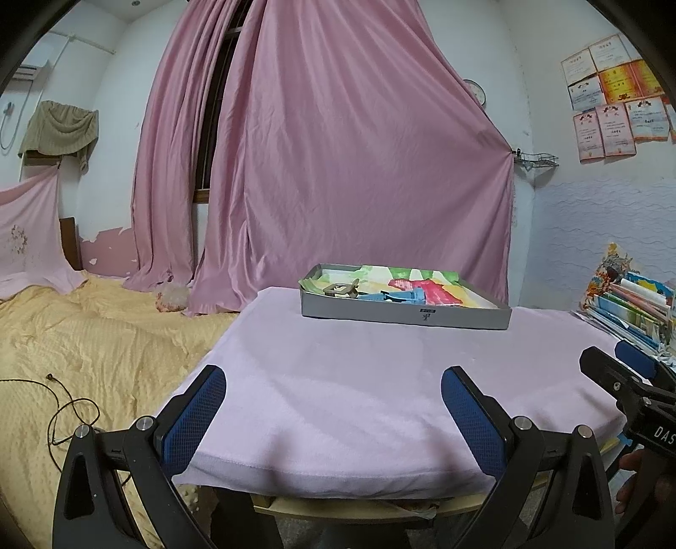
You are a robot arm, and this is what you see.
Need depth of point (x=169, y=130) from the camera.
A. 227 cm
B. 110 cm
B

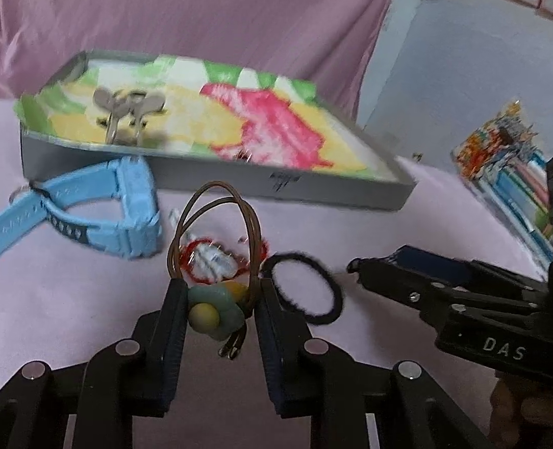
Need depth of point (x=314, y=52) from the camera.
A. 101 cm
B. 200 cm
C. 26 cm
D. 51 cm
A

